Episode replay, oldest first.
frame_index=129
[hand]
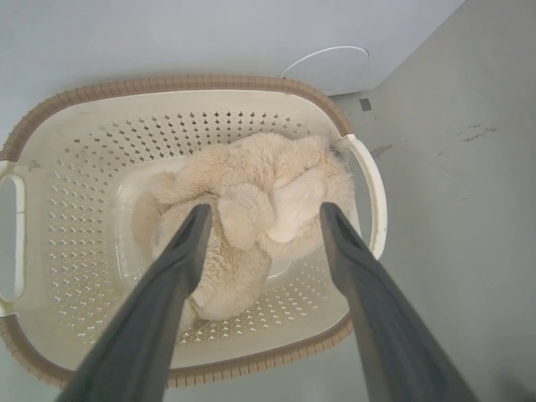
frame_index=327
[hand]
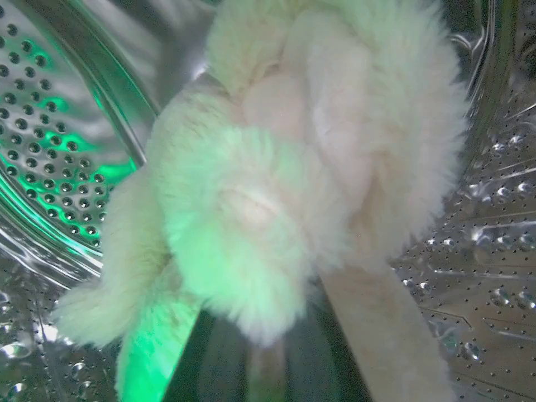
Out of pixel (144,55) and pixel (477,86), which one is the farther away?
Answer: Pixel (477,86) is further away.
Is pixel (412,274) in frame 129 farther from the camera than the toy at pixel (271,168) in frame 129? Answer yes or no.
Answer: Yes
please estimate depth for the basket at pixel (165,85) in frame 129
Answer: Its depth is about 23.6 cm.
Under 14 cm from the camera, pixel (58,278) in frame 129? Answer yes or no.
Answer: No
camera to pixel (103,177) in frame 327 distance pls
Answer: I'd say 25.4 cm.
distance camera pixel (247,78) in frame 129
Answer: Depth: 24.7 cm.
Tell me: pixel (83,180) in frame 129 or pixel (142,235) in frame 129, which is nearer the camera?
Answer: Pixel (83,180) in frame 129 is nearer the lens.
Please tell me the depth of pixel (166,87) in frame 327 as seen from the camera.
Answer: Estimated at 23.2 cm.
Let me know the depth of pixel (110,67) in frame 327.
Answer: About 22.3 cm.
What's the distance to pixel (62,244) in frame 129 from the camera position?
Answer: Close to 26.3 cm.
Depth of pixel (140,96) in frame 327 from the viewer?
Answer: That's 23.6 cm.
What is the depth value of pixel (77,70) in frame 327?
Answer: About 21.5 cm from the camera.
